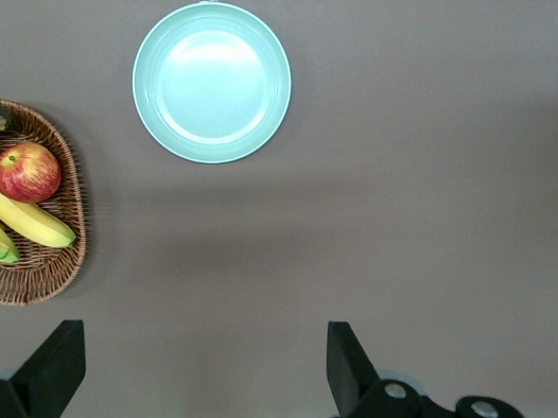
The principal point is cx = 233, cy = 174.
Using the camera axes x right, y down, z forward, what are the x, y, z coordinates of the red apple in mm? (-244, -5, 482)
